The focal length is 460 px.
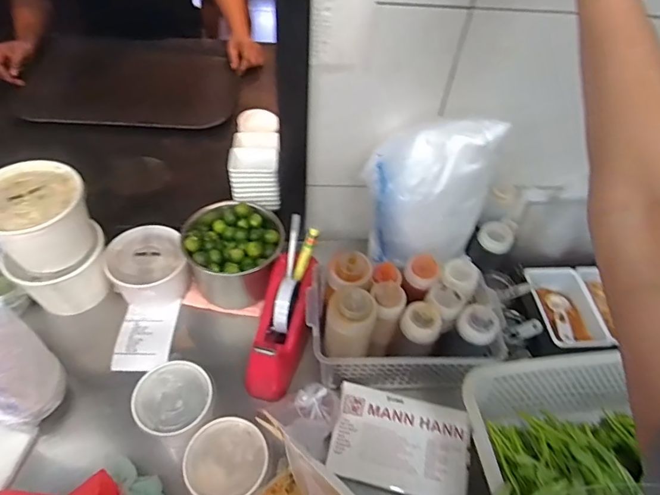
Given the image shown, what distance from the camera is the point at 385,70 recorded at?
634 millimetres

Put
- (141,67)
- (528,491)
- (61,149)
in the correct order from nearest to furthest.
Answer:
(528,491)
(61,149)
(141,67)

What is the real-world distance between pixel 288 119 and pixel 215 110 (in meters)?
0.51

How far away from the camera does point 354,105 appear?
2.196 feet

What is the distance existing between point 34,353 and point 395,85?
1.924 feet

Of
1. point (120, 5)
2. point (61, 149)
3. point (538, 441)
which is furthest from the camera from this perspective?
point (120, 5)

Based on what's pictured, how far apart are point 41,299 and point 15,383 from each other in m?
0.19

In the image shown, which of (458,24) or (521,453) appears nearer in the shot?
(521,453)

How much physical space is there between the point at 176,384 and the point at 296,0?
0.50m

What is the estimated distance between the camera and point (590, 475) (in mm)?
474

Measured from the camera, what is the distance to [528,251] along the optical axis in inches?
29.95

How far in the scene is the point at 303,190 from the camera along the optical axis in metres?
0.79

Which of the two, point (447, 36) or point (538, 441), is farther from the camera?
point (447, 36)

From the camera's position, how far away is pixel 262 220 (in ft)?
2.52

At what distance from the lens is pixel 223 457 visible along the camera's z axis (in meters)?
0.55

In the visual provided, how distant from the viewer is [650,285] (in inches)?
10.59

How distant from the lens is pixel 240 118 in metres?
0.88

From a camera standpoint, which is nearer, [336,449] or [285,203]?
[336,449]

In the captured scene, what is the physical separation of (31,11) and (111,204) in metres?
0.67

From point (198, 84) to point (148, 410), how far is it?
0.78m

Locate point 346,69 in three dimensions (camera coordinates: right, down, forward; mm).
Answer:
(22, -242, 629)

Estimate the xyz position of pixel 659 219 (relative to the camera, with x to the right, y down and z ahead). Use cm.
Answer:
(19.8, -1.7, 27.9)

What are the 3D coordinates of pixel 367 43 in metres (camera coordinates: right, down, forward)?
(0.049, -0.266, 0.604)
